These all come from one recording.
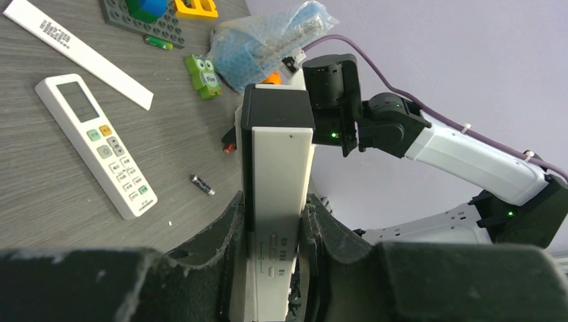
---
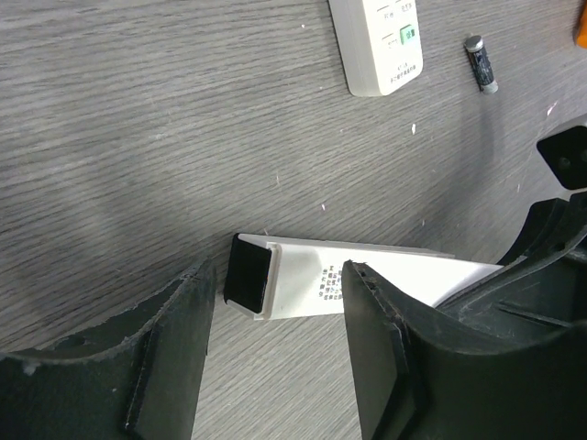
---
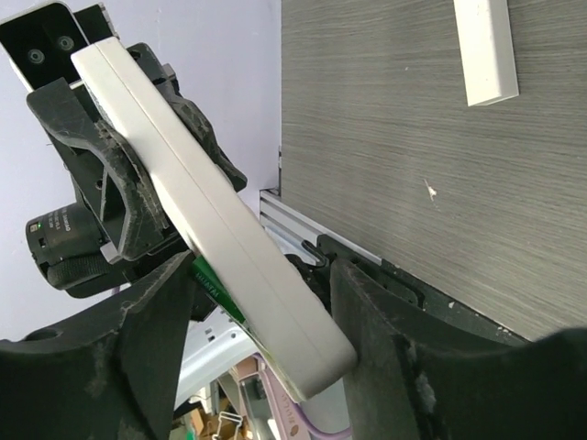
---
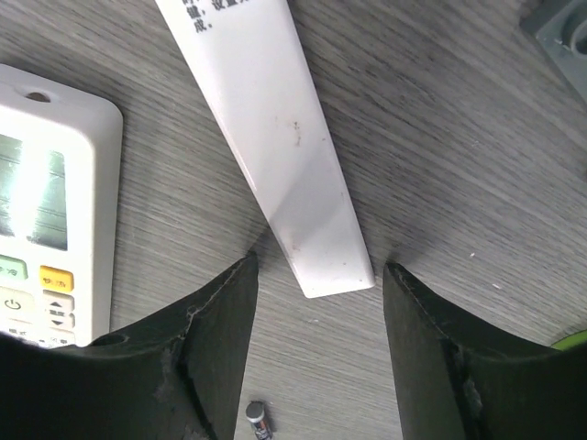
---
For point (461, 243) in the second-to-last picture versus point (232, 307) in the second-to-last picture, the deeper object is point (461, 243) in the second-to-last picture.
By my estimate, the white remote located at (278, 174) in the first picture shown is 0.097 m from the camera.
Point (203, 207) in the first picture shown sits 0.405 m from the camera.
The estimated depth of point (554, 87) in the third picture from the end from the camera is 0.369 m.
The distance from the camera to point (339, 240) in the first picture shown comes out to 0.084 m.
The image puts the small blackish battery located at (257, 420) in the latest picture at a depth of 0.222 m.
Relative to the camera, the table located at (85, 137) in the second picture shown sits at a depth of 0.116 m.
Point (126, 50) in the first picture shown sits 0.362 m from the camera.
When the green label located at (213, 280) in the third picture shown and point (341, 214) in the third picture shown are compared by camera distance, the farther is point (341, 214) in the third picture shown.
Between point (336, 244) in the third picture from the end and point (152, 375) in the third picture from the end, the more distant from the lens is point (336, 244) in the third picture from the end.
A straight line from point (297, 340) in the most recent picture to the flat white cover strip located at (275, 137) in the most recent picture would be 0.106 m long.
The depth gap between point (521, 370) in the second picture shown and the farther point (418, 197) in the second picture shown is 0.200 m.
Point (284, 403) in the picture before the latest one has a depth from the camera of 0.743 m.
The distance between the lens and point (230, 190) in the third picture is 0.123 m.
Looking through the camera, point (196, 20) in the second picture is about 0.131 m away.
